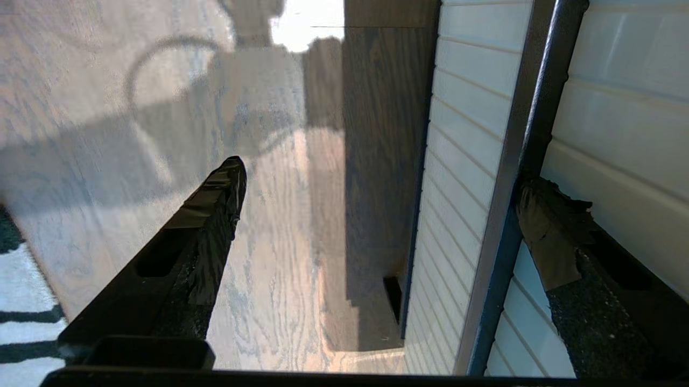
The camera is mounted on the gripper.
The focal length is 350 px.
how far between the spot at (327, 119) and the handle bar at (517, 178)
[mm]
About 273 mm, straight-line.
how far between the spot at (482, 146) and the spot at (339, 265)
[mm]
About 340 mm, straight-line.
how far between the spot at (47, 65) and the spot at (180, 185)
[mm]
About 163 mm, straight-line.
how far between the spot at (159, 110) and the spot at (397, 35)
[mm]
About 258 mm, straight-line.
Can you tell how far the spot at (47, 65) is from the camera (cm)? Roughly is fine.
33 cm.
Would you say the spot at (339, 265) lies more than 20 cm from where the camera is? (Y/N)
Y
